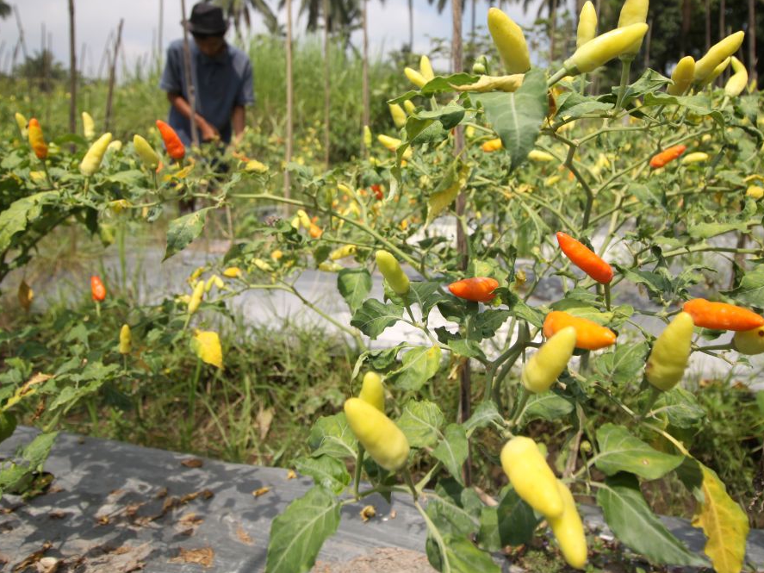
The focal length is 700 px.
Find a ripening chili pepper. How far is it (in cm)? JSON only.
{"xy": [601, 50], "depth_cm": 34.2}
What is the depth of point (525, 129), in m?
0.31
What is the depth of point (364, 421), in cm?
31.2
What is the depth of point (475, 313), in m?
0.38
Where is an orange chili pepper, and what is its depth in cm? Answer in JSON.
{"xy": [722, 315], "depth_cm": 33.9}
